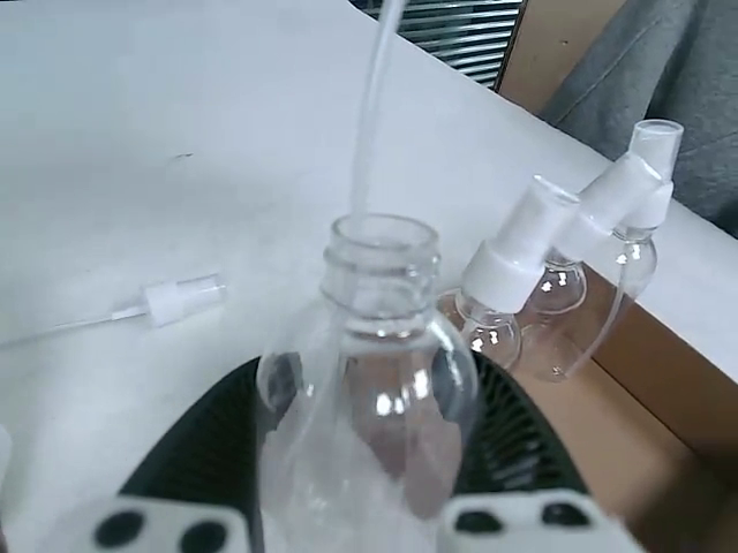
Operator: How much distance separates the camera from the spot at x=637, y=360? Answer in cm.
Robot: 28 cm
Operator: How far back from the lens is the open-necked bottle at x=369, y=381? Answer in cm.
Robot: 10 cm
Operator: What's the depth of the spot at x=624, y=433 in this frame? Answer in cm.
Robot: 28 cm
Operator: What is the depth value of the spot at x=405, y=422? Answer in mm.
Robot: 104 mm
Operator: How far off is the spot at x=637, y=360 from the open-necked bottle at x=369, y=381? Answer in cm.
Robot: 22 cm
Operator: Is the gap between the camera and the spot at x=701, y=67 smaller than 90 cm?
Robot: yes
